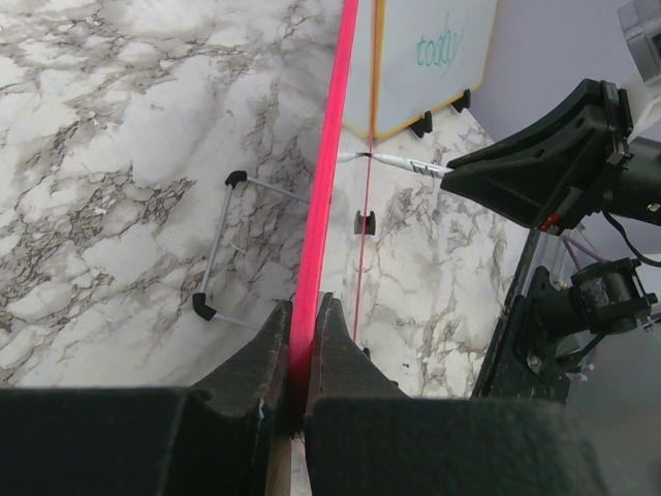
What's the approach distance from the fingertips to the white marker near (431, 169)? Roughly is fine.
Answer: 21 cm forward.
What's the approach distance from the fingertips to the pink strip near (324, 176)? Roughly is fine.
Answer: 2 cm forward.
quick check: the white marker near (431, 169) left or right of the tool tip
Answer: Right, that's it.
